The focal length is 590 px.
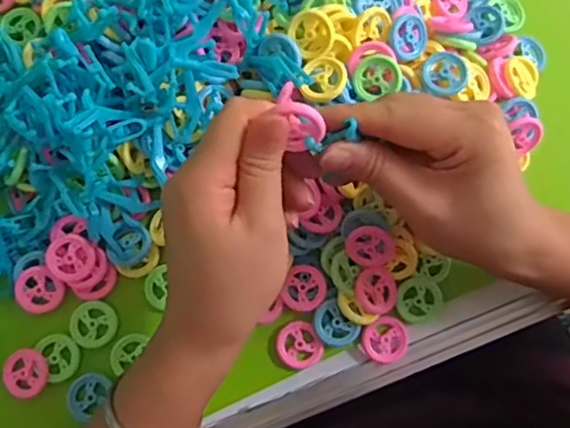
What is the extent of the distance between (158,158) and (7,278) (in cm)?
12.5

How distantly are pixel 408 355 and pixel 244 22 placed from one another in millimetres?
234

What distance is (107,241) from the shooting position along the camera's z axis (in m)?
0.378

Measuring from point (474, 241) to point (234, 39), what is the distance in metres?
0.197

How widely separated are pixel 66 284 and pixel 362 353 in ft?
0.639

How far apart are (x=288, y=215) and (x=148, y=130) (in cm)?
11.3

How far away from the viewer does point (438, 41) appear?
0.396 m

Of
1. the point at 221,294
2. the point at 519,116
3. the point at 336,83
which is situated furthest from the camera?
the point at 519,116

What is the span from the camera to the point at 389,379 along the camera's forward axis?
1.260 ft

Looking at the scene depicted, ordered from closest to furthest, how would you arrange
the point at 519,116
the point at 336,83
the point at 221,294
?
the point at 221,294, the point at 336,83, the point at 519,116

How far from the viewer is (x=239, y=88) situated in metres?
0.385

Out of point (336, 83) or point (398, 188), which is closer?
point (398, 188)

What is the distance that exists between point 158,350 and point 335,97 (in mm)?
180

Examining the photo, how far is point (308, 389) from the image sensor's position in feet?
1.256

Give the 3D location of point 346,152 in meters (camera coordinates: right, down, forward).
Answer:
(0.031, -0.031, 0.295)

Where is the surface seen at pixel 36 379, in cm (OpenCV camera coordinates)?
(-15.4, 10.2, 36.8)

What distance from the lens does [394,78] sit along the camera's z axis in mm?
365

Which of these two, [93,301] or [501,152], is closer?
[501,152]

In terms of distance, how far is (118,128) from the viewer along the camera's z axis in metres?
0.357

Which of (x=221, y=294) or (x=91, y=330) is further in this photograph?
(x=91, y=330)

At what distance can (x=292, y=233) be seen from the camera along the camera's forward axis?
1.231 feet

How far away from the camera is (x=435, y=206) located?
29.6 centimetres

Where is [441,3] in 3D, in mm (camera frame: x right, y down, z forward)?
(110, -147, 414)
